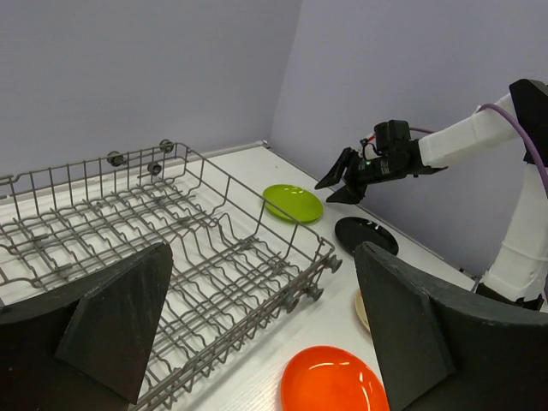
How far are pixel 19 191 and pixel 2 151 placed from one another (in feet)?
0.243

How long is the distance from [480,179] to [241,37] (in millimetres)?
650

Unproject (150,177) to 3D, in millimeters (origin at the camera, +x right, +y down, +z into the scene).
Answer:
(-290, -75, 767)

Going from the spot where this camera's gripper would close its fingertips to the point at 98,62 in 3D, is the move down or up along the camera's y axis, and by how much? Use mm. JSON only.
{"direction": "up", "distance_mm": 291}

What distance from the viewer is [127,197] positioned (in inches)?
27.41

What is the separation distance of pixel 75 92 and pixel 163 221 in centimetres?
28.7

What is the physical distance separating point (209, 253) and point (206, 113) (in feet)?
1.371

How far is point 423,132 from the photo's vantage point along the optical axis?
77.2cm

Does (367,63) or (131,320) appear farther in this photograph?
(367,63)

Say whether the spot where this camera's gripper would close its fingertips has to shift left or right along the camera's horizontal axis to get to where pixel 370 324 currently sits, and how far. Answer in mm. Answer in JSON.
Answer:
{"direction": "right", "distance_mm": 43}

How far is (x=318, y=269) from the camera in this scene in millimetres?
567

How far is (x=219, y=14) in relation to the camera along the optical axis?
74.0cm

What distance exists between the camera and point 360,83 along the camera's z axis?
33.69 inches

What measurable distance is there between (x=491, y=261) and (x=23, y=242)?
93.6cm

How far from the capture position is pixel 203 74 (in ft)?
2.611

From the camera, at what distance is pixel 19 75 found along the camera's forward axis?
0.541m

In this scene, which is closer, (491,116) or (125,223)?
(491,116)

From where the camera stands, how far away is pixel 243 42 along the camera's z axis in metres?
0.829

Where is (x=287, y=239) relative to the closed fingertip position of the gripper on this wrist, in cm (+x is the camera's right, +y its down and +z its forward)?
(2.9, 4.5, 56.3)

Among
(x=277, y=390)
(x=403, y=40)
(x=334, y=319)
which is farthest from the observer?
(x=403, y=40)

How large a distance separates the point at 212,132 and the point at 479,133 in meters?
0.647

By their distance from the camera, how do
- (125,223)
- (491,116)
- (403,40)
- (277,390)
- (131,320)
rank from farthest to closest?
(403,40) > (125,223) > (491,116) > (277,390) > (131,320)

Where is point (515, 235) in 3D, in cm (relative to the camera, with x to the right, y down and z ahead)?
(33.7, 3.5, 46.7)

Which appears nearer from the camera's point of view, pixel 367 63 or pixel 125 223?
pixel 125 223

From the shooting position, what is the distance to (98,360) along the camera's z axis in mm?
89

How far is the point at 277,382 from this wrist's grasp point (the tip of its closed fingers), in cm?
37.6

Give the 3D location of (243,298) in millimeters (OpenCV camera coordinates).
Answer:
(-54, 146, 555)
